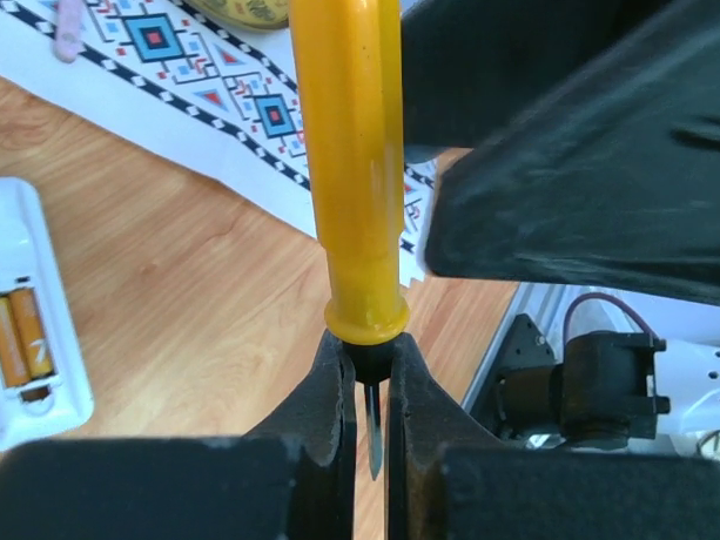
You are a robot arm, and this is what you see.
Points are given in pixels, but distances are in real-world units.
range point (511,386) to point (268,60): 34.9 cm.
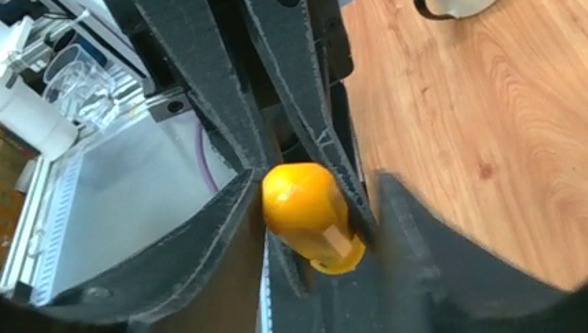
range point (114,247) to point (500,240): 50.6 cm.
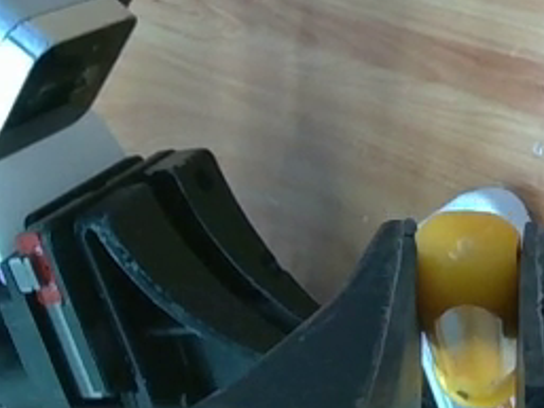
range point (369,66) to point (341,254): 6.4 cm.
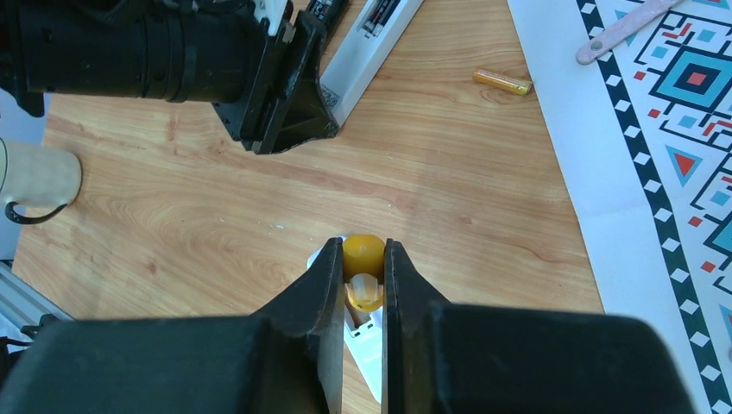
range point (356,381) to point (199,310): 19.6 cm.
